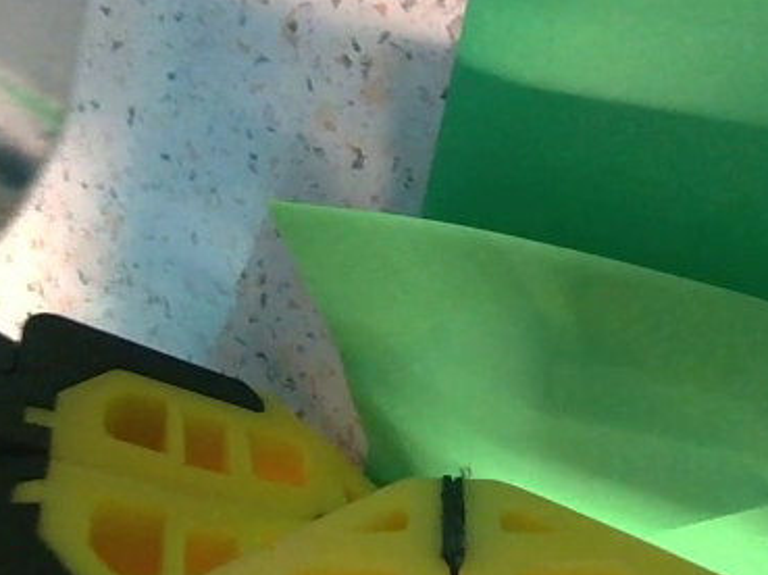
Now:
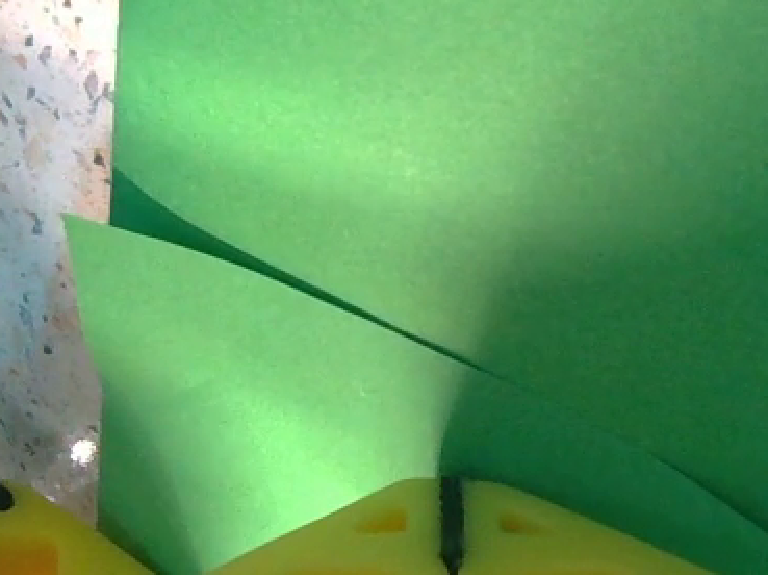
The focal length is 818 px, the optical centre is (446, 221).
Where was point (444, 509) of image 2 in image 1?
on the gripper
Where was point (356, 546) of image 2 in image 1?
on the gripper
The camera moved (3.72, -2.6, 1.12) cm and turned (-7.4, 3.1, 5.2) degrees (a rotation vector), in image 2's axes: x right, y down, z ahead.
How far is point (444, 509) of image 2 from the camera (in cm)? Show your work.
In image 1: it moves with the camera, so can't triangulate
Depth ≈ 8.2 cm
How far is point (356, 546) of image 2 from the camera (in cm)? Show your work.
In image 1: it moves with the camera, so can't triangulate
Depth ≈ 7.4 cm
